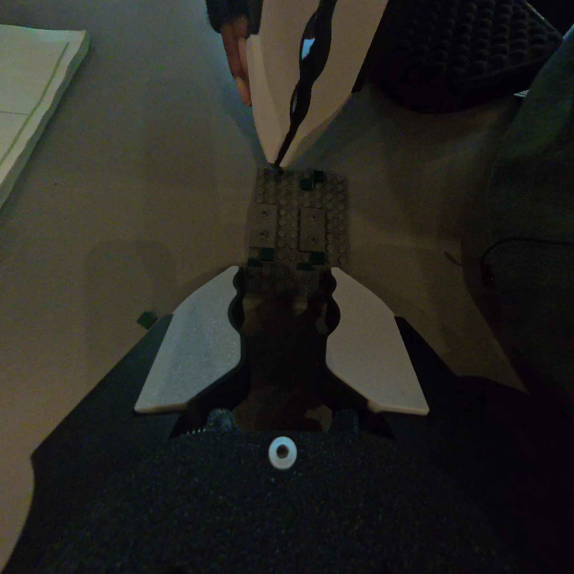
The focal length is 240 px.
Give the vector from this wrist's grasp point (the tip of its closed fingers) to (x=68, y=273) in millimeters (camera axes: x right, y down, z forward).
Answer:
(-134, 1, 6)

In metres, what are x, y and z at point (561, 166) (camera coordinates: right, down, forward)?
(0.140, -0.061, 0.123)

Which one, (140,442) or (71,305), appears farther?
(71,305)

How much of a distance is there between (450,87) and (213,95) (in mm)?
193

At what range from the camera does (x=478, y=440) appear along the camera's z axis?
0.182ft

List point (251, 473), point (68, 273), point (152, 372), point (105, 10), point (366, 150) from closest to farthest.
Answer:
point (251, 473) → point (152, 372) → point (68, 273) → point (366, 150) → point (105, 10)

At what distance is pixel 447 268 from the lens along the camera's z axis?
163mm

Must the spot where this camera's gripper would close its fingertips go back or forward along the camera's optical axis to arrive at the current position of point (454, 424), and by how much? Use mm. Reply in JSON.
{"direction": "back", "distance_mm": 85}

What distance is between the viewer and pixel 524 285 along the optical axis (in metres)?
0.128

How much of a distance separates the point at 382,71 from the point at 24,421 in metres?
0.343

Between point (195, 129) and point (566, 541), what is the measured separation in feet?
1.027

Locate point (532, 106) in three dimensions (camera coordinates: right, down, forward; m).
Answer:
(0.167, -0.123, 0.164)

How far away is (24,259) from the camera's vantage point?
0.495 feet

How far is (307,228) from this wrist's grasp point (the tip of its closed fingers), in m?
0.037

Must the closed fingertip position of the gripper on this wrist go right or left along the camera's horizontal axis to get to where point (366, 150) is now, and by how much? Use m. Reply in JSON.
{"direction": "right", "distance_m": 0.064}

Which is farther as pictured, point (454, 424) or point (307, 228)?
point (307, 228)

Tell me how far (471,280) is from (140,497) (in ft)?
0.641

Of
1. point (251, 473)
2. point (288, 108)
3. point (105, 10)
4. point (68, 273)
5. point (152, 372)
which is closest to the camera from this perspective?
point (251, 473)

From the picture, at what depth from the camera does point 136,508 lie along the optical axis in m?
0.041

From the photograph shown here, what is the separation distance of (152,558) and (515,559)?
0.193ft

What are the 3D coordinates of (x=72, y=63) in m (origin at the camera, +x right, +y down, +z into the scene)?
(-0.177, -0.185, 0.199)

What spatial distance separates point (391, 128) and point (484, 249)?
121 mm

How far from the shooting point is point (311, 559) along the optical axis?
3.7cm

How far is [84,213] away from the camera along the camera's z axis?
0.163 m

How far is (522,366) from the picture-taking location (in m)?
0.145

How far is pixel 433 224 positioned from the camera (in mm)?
173

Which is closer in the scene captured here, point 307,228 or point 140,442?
point 140,442
